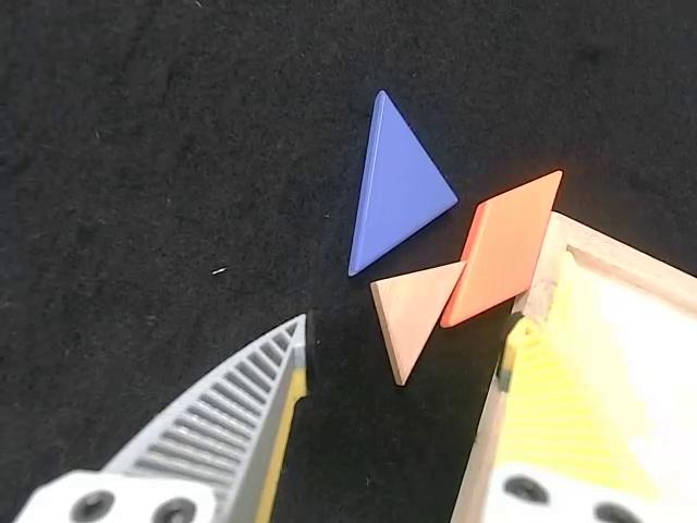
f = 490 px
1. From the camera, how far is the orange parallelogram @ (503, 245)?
17.5 cm
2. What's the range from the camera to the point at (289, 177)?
16.9 cm
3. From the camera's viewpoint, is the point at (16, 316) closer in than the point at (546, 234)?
Yes
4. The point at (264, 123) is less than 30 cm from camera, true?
Yes
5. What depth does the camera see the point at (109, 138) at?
15.9 cm
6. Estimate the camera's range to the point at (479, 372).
17.3 cm
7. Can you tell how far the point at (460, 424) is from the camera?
16.8 cm
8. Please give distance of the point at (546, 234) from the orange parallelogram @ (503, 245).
2.1 cm
